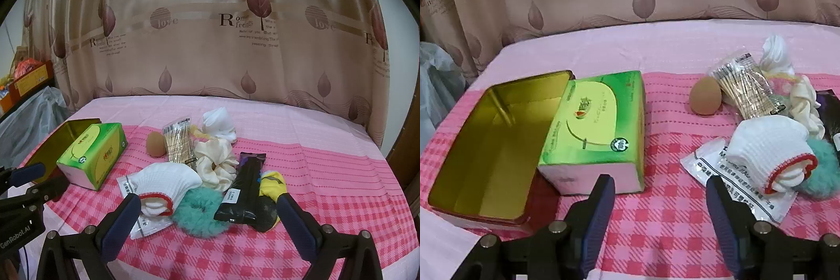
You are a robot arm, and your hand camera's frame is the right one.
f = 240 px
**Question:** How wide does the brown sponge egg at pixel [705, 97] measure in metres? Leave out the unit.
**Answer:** 0.041

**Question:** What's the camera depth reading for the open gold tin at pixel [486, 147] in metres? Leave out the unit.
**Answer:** 0.301

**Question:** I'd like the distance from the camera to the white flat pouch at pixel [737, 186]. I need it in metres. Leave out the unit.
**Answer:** 0.213

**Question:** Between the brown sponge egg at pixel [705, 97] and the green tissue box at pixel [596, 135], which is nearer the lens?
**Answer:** green tissue box

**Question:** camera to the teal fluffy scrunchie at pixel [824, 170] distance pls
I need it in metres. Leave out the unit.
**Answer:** 0.198

